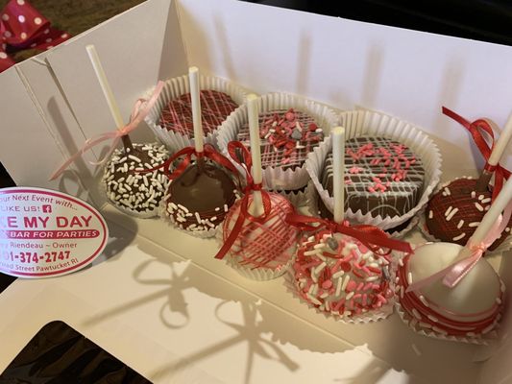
> the white paper lollipop stick at (255, 153) or the white paper cupcake liner at (385, 131) nearer to camera
white paper lollipop stick
> How wide do my fingers need to spread to hold the white paper lollipop stick at (255, 153) (m)?
0.004
> Work out how long the pink ribbon bow at (116, 132) is. Measure in m.
0.081
> The white paper cupcake liner at (385, 131) width (m)?
0.072
> Find the distance between the white paper lollipop stick at (255, 153) and the red ribbon bow at (355, 231). Measure in m.
0.057
> What length does the red ribbon bow at (355, 231) have (m)?
0.058
> Which is nearer to the camera, would you say: the pink ribbon bow at (116, 132) or the red ribbon bow at (355, 231)?
red ribbon bow
